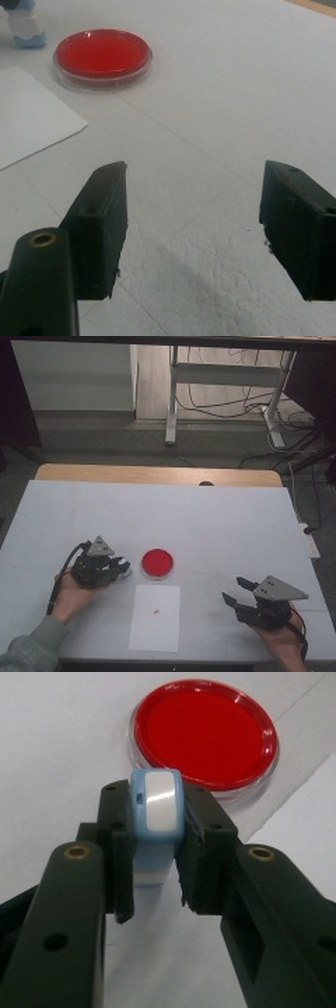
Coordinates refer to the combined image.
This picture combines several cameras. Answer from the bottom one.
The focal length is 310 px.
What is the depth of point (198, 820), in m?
0.088
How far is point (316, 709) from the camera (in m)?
0.195
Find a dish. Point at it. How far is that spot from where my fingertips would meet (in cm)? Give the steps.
Where the fingertips would meet: at (144, 823), depth ≈ 10.8 cm
Dish: at (204, 730), depth ≈ 16.2 cm
Ahead = object depth - fingertip depth = 16.2 - 10.8 = 5.4 cm
Right of the fingertips ≈ 3.4 cm
Down from the fingertips ≈ -5.1 cm
Total distance = √(ahead² + right² + down²) = √(5.4² + 3.4² + (-5.1)²) = 8.2 cm
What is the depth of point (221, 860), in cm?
8.5
